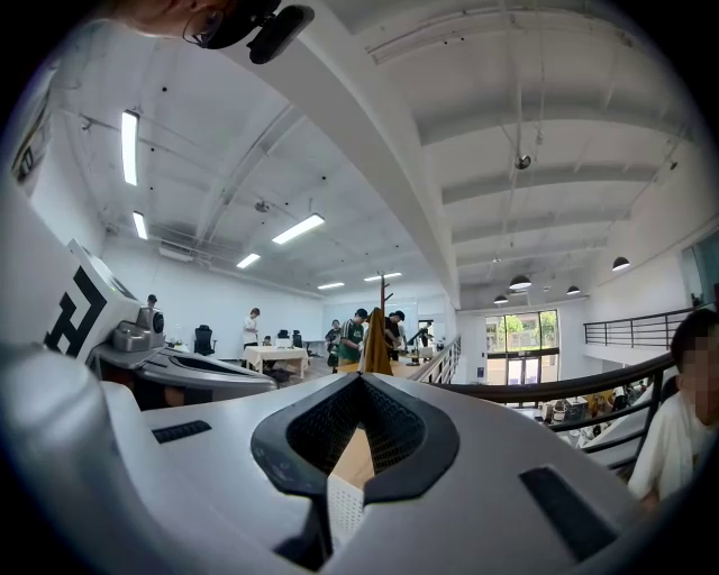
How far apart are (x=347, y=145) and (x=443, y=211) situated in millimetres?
2999

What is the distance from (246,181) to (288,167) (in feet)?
2.227

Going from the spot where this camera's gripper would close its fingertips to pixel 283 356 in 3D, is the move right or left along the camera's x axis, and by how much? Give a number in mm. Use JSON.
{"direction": "left", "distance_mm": 1642}

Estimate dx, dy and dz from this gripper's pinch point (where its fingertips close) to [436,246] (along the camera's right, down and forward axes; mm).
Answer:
(783, -481, 1505)

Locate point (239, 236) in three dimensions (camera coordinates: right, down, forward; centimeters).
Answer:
(-303.1, -131.1, 362.8)

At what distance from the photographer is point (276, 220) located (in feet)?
10.679

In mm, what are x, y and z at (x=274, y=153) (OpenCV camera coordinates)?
(-1169, -1848, 1795)

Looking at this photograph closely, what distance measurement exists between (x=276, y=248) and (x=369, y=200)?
2975mm

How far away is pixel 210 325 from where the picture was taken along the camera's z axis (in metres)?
3.652

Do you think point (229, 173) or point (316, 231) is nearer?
point (229, 173)

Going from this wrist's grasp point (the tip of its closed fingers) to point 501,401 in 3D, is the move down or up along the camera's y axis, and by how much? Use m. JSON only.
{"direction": "down", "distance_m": 0.466}

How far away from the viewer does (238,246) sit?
13.283 feet

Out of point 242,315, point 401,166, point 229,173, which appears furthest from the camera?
point 242,315

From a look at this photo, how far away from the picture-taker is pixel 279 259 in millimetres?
5061

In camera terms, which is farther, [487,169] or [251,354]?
[251,354]

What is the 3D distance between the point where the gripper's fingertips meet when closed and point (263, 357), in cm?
373.5

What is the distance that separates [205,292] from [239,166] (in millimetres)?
3707

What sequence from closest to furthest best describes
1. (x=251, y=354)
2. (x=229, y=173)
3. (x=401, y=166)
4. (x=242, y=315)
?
(x=401, y=166)
(x=229, y=173)
(x=251, y=354)
(x=242, y=315)

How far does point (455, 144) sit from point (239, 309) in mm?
6176

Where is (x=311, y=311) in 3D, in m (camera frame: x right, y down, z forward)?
(-1.834, 0.879, 6.199)

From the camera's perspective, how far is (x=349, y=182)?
247.5 cm

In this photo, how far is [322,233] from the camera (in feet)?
12.738

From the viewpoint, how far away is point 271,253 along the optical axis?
4602mm

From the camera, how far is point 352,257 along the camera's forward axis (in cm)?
519.0

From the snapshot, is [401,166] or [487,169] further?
[487,169]

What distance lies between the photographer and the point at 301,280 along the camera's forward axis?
575.7 centimetres

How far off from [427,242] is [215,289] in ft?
17.408
